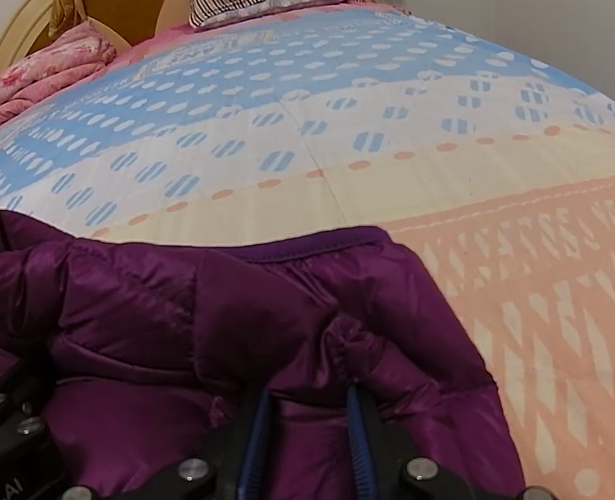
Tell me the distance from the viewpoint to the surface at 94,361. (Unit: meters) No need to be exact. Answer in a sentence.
Measured from the camera, the surface at 94,361 is 0.11 meters away.
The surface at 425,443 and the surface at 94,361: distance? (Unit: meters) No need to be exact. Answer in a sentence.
The direct distance between the surface at 425,443 and the surface at 94,361 works out to 0.11 meters.
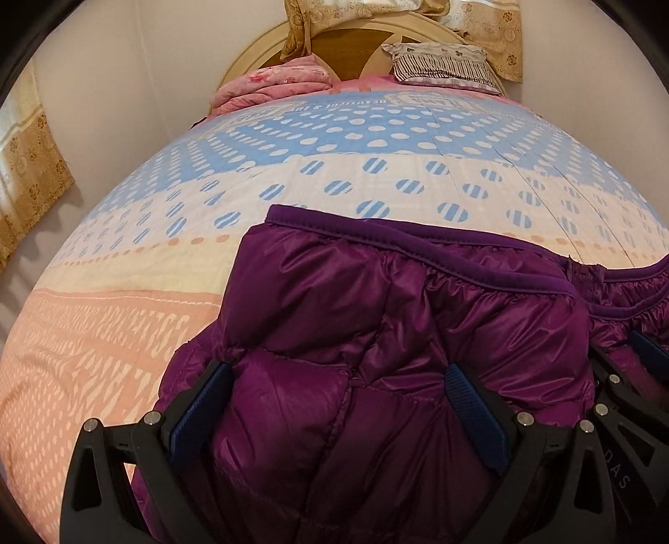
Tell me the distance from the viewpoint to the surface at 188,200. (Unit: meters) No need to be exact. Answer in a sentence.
Measured from the camera, the surface at 188,200 is 0.30 meters away.
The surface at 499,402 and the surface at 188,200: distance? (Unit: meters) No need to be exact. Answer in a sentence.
The direct distance between the surface at 499,402 and the surface at 188,200 works out to 0.38 meters.
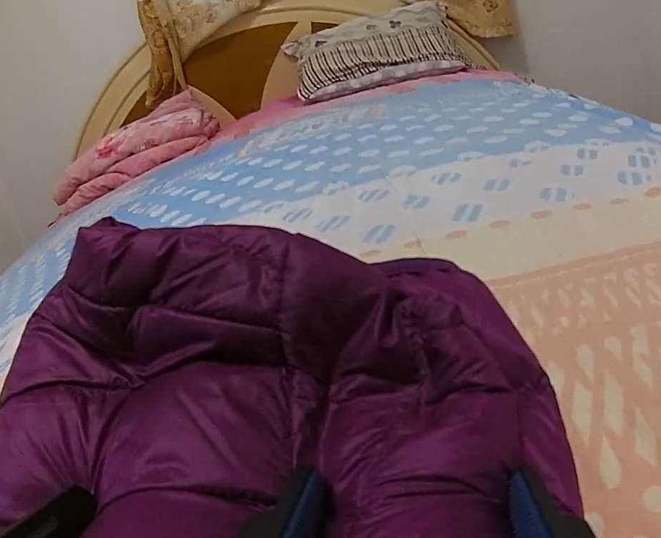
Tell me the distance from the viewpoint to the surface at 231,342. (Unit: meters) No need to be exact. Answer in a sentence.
Measured from the camera, the surface at 231,342 is 0.15 meters away.
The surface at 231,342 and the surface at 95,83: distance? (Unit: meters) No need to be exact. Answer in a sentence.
The direct distance between the surface at 231,342 and the surface at 95,83 works out to 2.00 meters.
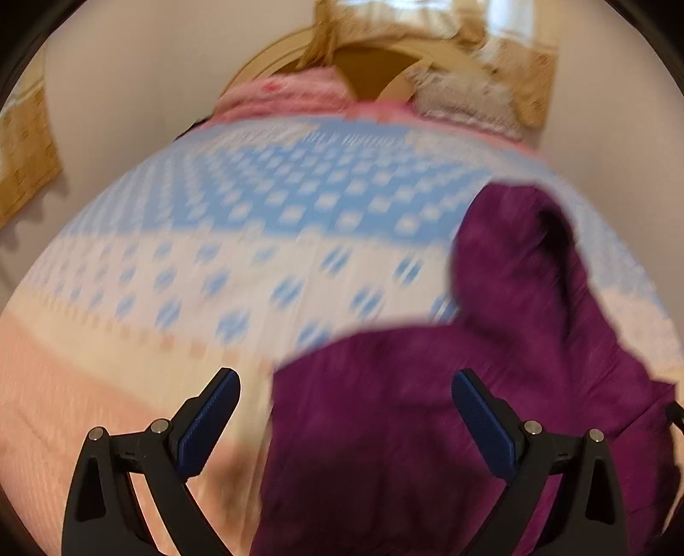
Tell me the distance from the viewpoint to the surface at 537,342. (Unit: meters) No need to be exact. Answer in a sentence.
Measured from the camera, the surface at 537,342 is 0.18 meters away.
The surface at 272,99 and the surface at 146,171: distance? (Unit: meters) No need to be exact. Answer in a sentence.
The direct distance between the surface at 272,99 and the surface at 146,171 works out to 0.60 meters.
